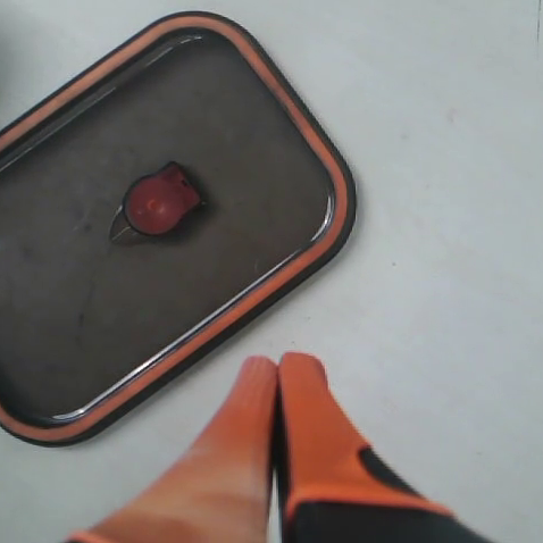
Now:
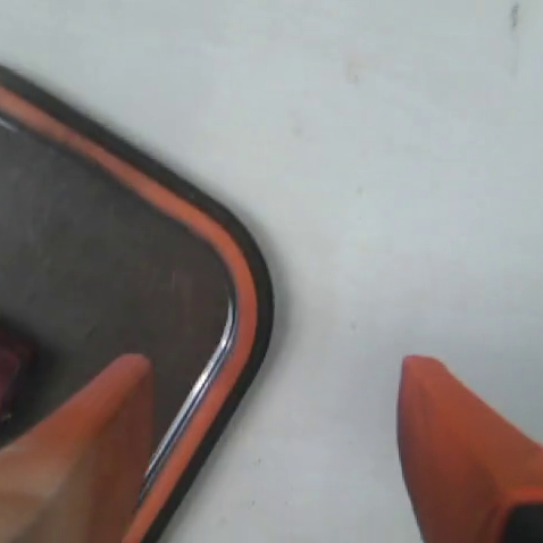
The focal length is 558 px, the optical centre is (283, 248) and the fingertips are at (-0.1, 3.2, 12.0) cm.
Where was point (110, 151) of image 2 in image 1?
[296, 105]
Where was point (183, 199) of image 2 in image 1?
[323, 144]
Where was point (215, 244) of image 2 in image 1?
[332, 175]
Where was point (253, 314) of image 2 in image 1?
[340, 226]
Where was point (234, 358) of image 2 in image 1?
[317, 247]
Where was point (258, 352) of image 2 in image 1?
[332, 251]
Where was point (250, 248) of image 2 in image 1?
[351, 187]
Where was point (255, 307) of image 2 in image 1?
[342, 222]
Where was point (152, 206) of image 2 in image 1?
[306, 141]
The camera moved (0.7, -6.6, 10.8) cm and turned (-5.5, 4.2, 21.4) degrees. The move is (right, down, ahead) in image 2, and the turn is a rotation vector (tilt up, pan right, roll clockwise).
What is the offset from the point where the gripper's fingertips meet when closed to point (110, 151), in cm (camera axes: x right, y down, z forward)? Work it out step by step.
Same point in image 1: (296, 105)
Lens distortion: small
With the camera's turn undone = (296, 105) rotated by (5.5, -4.2, -21.4) degrees = (191, 60)
Shift in y = 60 − 151 = -91 px
Pixels from centre = 60 − 248 = -188 px
Depth = (focal length × move down − pixels from centre × move ahead) / shift = (558 × (-6.6) − (-188) × 10.8) / (-91) = (-3682.8 − (-2030.4)) / (-91) = -1652.4 / (-91) = 18.2 cm
Right of the camera = (x − centre x) × depth / focal length = (110 − 283) × 18.2 / 558 = -5.6 cm
Down from the camera = (y − centre y) × depth / focal length = (151 − 248) × 18.2 / 558 = -3.2 cm
From the fingertips = (right, down, depth) − fingertips = (-5.6, -3.2, 18.2) − (-0.1, 3.2, 12.0) = (-5.5, -6.4, 6.2) cm
Would closing now pinch that exact spot? no
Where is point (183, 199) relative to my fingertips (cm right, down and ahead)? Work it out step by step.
Same point in image 1: (323, 144)
Lens distortion: small
With the camera's turn undone = (323, 144) rotated by (5.5, -4.2, -21.4) degrees = (232, 89)
Shift in y = 89 − 199 = -110 px
Pixels from centre = 89 − 248 = -159 px
Depth = (focal length × move down − pixels from centre × move ahead) / shift = (558 × (-6.6) − (-159) × 10.8) / (-110) = (-3682.8 − (-1717.2)) / (-110) = -1965.6 / (-110) = 17.9 cm
Right of the camera = (x − centre x) × depth / focal length = (183 − 283) × 17.9 / 558 = -3.2 cm
Down from the camera = (y − centre y) × depth / focal length = (199 − 248) × 17.9 / 558 = -1.6 cm
From the fingertips = (right, down, depth) − fingertips = (-3.2, -1.6, 17.9) − (-0.1, 3.2, 12.0) = (-3.1, -4.8, 5.9) cm
Would closing now pinch that exact spot? no
